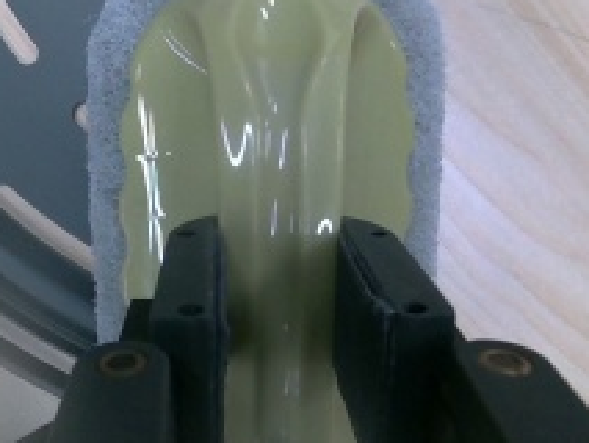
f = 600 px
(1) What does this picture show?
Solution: A close view of two dark gripper fingers around the handle of a shiny green scrubber with a fuzzy grey-blue pad, above a pale wood-grain surface and a dark slotted object.
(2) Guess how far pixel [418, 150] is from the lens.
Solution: 13.3 cm.
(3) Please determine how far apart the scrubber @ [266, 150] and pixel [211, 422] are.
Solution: 4.2 cm.
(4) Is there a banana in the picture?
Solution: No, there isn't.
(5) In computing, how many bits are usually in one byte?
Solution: Eight bits.
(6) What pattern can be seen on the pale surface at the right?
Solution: It has a light wood-grain pattern of soft streaks.
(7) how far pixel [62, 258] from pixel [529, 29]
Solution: 17.7 cm.
